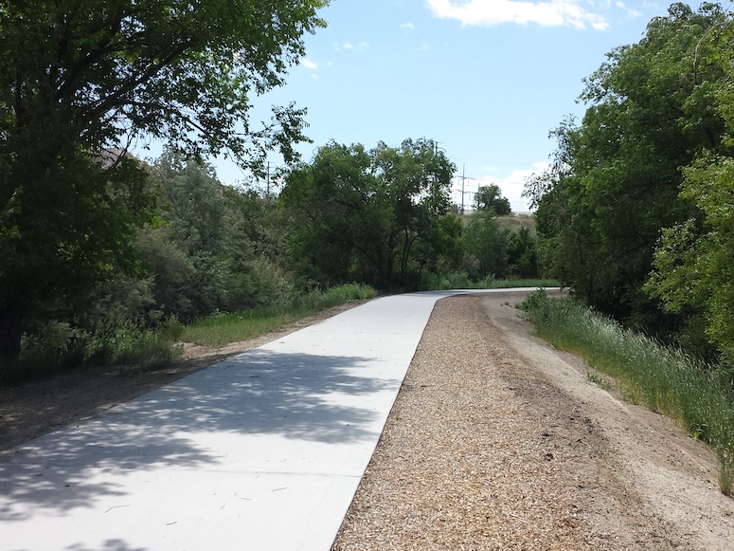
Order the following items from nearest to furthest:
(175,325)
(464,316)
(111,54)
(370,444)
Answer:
(370,444), (111,54), (175,325), (464,316)

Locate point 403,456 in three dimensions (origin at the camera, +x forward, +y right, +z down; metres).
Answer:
(6.63, 0.33, 1.61)

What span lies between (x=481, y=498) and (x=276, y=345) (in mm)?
9729

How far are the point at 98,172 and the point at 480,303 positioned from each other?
22.1m

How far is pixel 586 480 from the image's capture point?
19.6ft

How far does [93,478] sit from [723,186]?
40.2ft

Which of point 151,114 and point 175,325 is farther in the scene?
point 175,325

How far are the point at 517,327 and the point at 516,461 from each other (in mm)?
17152

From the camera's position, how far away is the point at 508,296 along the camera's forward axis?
3974cm

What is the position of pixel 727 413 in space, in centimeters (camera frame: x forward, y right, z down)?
(1034, 495, 190)

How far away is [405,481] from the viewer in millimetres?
5879

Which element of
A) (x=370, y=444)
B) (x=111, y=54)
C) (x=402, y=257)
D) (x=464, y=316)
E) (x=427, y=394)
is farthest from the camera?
(x=402, y=257)

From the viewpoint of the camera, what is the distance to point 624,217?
23799mm

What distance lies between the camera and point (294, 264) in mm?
42929

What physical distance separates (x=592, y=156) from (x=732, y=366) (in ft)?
40.2

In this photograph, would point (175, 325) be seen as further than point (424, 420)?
Yes

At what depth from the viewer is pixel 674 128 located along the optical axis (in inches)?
876

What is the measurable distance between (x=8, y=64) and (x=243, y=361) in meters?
5.69

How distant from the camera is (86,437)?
23.7ft

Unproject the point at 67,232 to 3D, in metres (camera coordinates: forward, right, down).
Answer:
(11.50, -4.64, -0.66)

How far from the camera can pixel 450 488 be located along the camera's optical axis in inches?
223

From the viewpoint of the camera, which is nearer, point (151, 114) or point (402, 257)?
point (151, 114)

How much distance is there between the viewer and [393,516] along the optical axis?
5.09m
